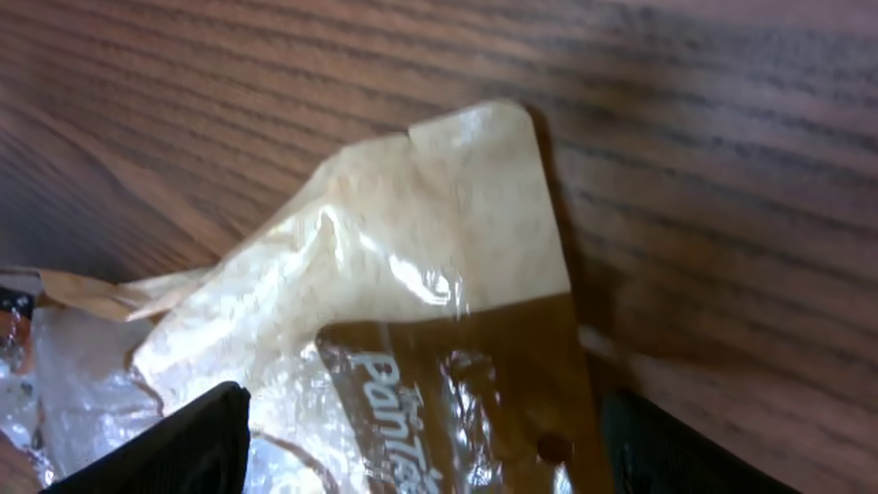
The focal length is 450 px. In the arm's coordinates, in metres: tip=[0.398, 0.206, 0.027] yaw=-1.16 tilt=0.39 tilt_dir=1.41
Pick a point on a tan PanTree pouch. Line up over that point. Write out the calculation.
Tan PanTree pouch: at (382, 313)
Spot straight below the gripper: (463, 361)
Error right in the image: about -0.024 m
Error up in the image: about 0.010 m
Image right, in the arm's axes = (cos(yaw), sin(yaw)) = (cos(-1.16), sin(-1.16)) = (0.399, -0.917)
Image up, in the arm's axes = (-sin(yaw), cos(yaw)) = (0.917, 0.399)
Move = error right * image right + error up * image up = -0.024 * (0.399, -0.917) + 0.010 * (0.917, 0.399) = (0.000, 0.026) m
Goal = tip + move = (0.398, 0.206) + (0.000, 0.026) = (0.398, 0.232) m
Length of the move = sqrt(0.000^2 + 0.026^2) = 0.026 m
Lined up to begin with (within 0.02 m)? 0.026 >= 0.02, so no
